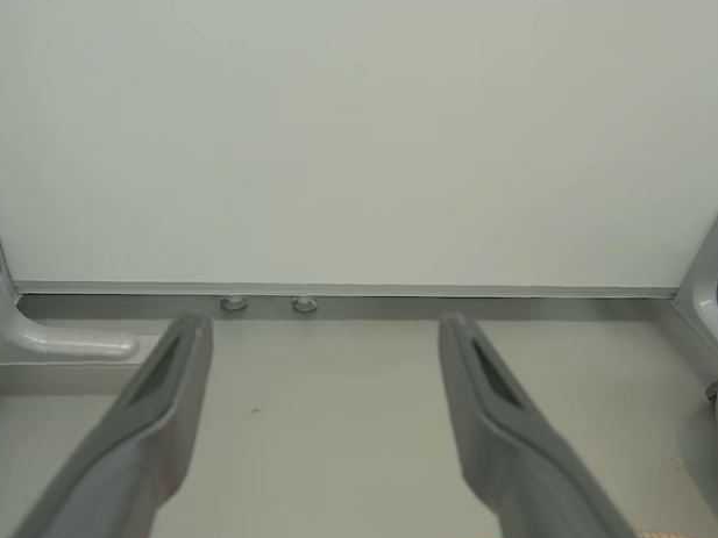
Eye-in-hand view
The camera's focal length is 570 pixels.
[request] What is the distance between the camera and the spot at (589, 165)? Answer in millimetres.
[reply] approximately 682 millimetres
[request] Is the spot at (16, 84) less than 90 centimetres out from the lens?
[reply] yes
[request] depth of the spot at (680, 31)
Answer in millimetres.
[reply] approximately 611 millimetres
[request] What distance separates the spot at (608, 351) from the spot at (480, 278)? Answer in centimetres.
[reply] approximately 21.0 centimetres
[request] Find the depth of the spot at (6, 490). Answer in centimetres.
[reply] approximately 49.4 centimetres
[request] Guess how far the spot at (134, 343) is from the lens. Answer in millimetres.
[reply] approximately 575 millimetres
